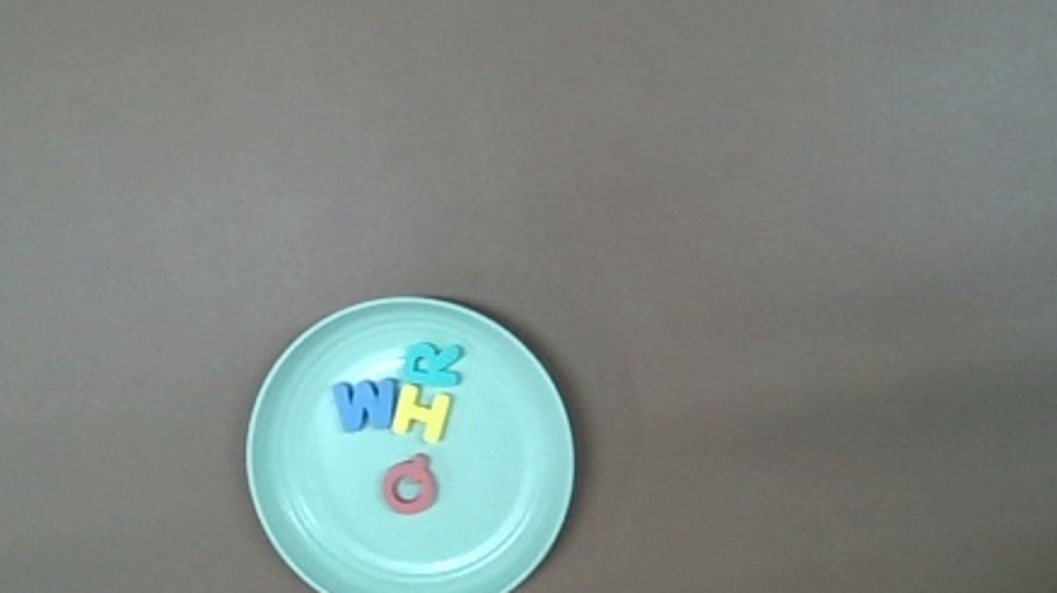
- Quick check: the mint green plate wider than 0.1 m? Answer yes or no.
= yes
- Report the depth value at the mint green plate. Give it in metres. Digits only.
= 0.60
